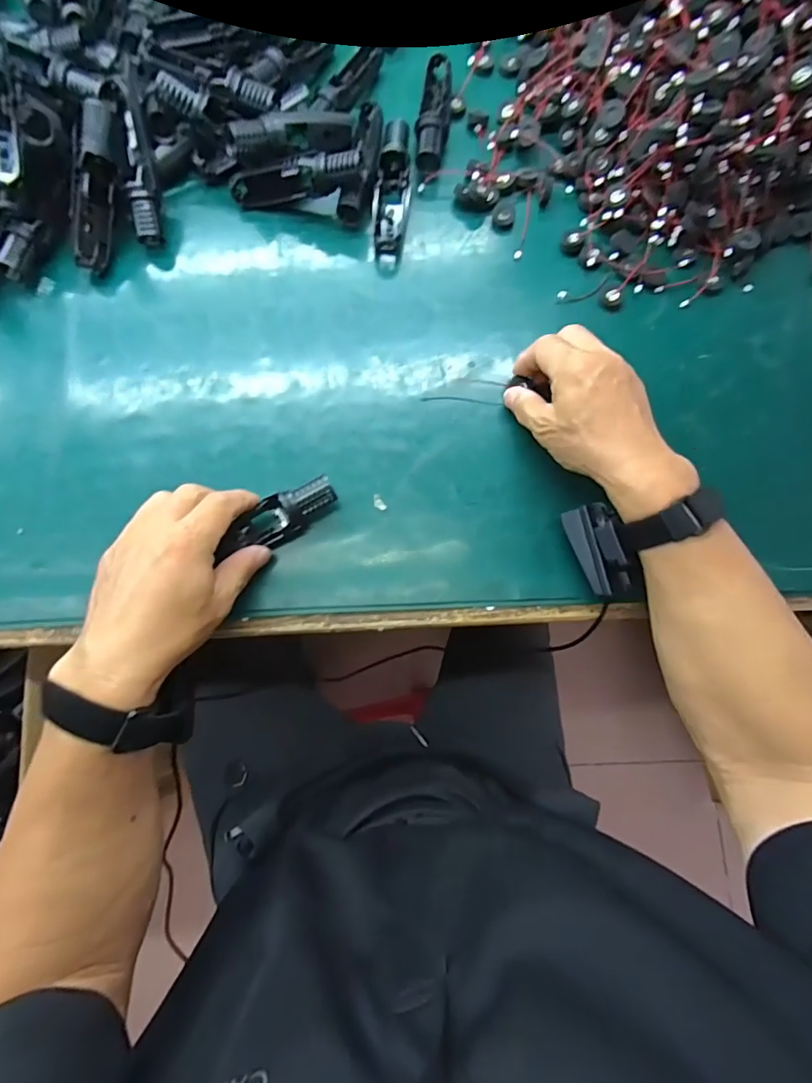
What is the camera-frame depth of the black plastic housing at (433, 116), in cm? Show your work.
Edge pixels: (442, 53), (424, 180)
Physical size across the line of sight ≈ 11.9 cm
Size in pixels = √((442 − 424)² + (180 − 53)²) = 128 px
Focal length ≈ 500 px
Depth = focal length × physical size ÷ size in pixels = 500 × 11.9 ÷ 128 = 46.5 cm
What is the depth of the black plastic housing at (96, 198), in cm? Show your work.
Edge pixels: (99, 98), (92, 274)
Physical size across the line of sight ≈ 14.6 cm
Size in pixels = √((99 − 92)² + (274 − 98)²) = 176 px
Depth = focal length × physical size ÷ size in pixels = 500 × 14.6 ÷ 176 = 41.5 cm
